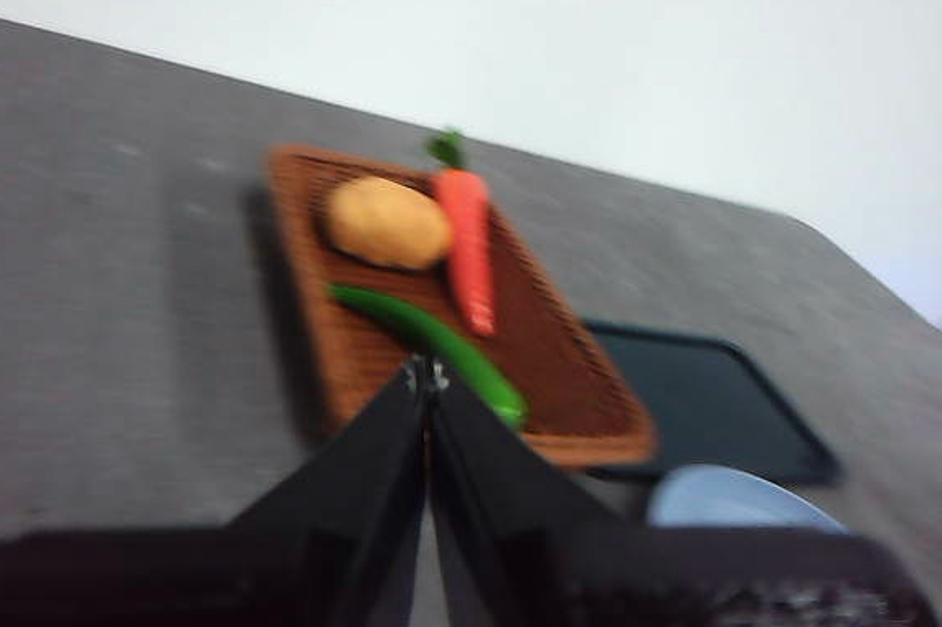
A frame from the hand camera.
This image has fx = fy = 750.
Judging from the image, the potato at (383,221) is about 9 centimetres long.
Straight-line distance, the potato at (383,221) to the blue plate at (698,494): 27 centimetres.
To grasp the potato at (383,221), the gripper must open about 6 centimetres.
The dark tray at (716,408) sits 60 centimetres from the camera.
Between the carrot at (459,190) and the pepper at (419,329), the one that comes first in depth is the pepper.
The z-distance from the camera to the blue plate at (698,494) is 48 centimetres.
